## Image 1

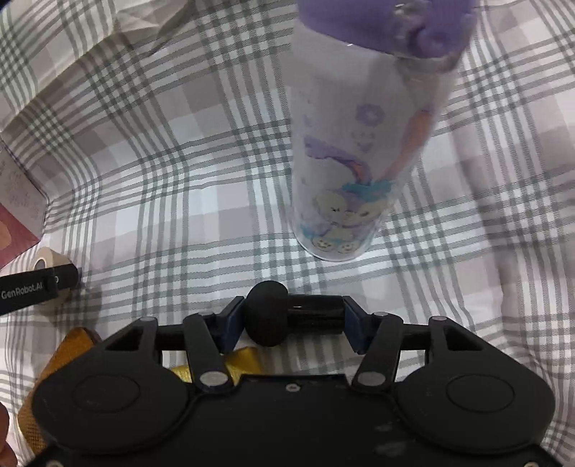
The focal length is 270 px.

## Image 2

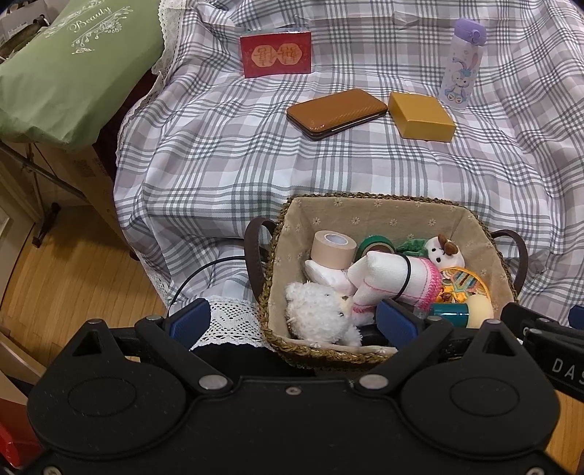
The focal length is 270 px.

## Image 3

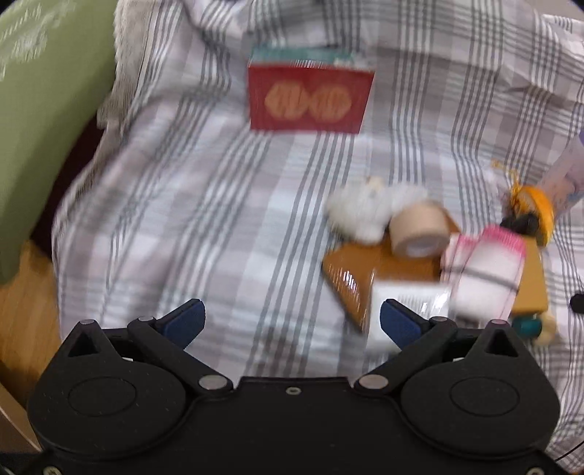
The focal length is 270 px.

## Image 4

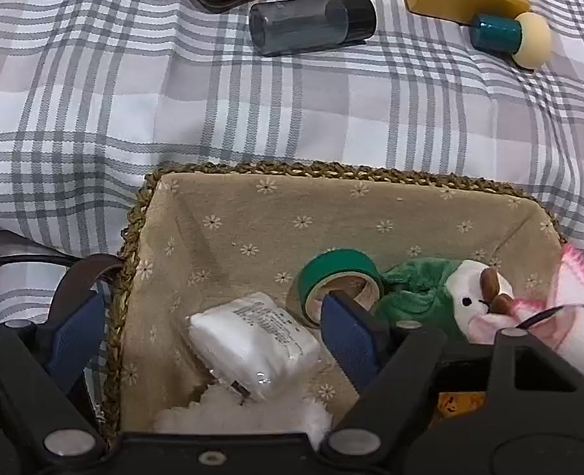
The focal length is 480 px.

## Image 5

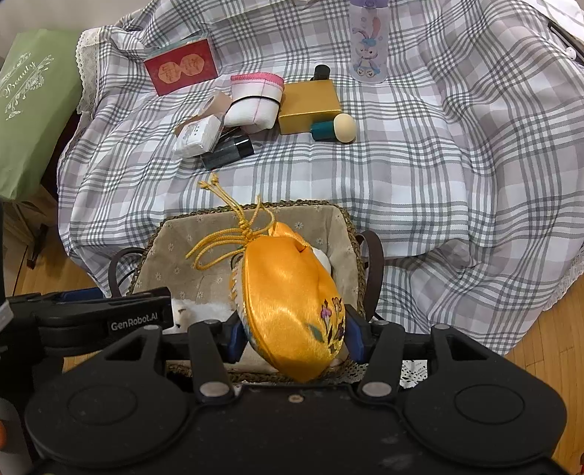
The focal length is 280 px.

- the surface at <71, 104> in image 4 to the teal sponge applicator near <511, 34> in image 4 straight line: 273 mm
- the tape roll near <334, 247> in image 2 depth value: 286 mm
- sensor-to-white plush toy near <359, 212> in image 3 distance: 218 mm
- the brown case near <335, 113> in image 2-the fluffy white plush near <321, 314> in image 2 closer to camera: the fluffy white plush
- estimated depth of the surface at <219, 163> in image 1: 214 mm
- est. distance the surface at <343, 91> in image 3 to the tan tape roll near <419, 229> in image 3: 186 mm
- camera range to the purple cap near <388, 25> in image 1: 46 mm
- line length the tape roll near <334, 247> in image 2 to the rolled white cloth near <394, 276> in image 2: 79 mm
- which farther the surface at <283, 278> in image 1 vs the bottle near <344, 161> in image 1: the surface at <283, 278> in image 1
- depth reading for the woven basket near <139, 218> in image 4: 204 mm
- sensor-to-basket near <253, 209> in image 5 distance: 317 mm
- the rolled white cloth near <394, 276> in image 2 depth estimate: 227 mm
